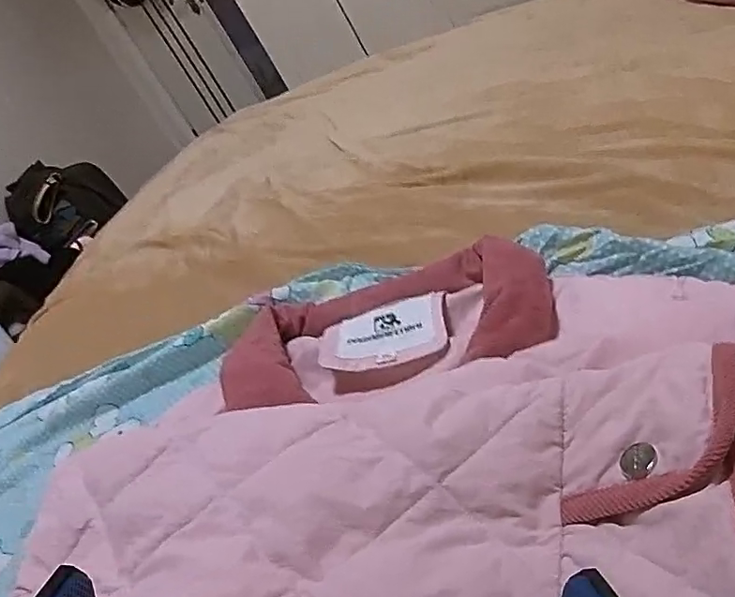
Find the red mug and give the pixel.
not in view

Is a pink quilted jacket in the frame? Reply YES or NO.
YES

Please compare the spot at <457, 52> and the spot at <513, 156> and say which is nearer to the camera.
the spot at <513, 156>

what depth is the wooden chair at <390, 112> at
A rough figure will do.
not visible

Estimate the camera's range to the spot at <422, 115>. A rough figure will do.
approximately 0.87 m

